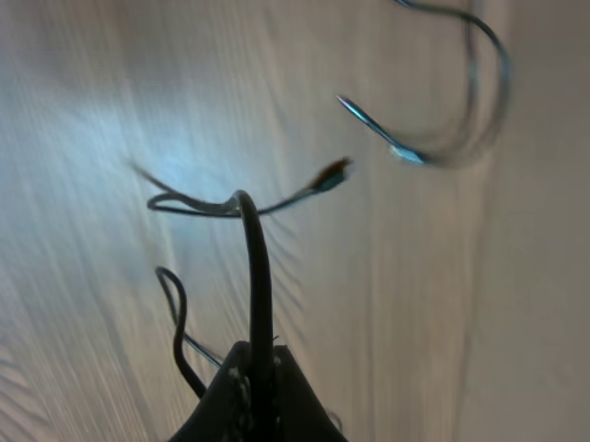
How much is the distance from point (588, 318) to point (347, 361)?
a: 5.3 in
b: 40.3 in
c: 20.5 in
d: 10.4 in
d
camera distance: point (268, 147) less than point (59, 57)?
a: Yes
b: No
b
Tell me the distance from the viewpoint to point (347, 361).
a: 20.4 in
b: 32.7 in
a
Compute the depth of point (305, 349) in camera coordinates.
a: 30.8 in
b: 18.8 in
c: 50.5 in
b
